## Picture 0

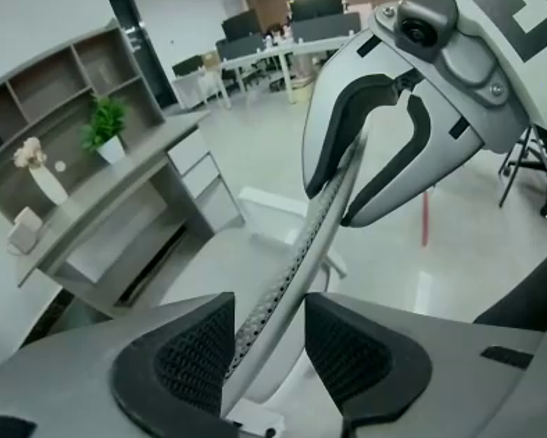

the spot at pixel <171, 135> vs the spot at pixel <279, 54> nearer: spot at pixel <171, 135>
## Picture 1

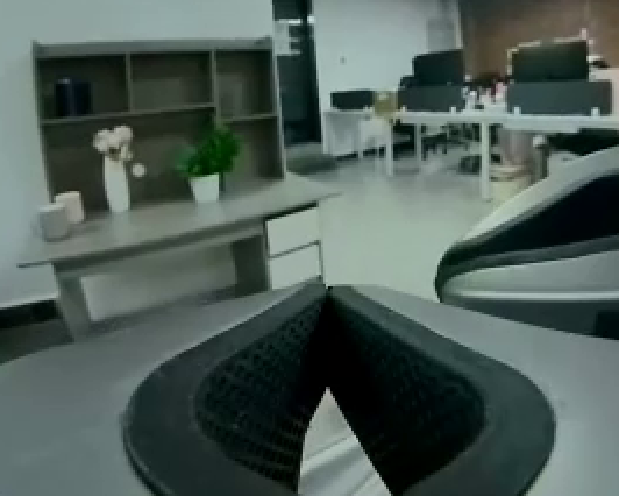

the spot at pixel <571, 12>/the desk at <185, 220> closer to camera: desk at <185, 220>
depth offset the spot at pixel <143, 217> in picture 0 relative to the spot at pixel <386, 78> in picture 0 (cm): 98.8
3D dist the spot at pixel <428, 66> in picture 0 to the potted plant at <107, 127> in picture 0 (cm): 98.8
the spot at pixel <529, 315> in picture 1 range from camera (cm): 9.9
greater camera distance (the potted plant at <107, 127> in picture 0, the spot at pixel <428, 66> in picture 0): potted plant at <107, 127> in picture 0
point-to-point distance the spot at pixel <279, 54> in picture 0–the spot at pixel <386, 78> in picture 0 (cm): 283.8
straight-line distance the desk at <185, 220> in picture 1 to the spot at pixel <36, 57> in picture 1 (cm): 72.1
